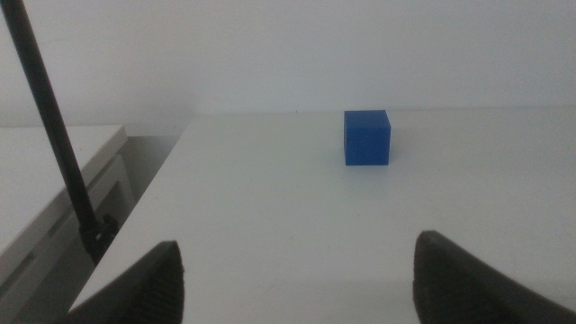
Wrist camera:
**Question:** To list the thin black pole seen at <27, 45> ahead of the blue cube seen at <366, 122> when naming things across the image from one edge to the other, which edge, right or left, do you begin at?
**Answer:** left

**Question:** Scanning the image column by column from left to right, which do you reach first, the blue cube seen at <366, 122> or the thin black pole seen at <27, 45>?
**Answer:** the thin black pole

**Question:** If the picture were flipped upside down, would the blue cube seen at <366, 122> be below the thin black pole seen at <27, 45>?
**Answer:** no

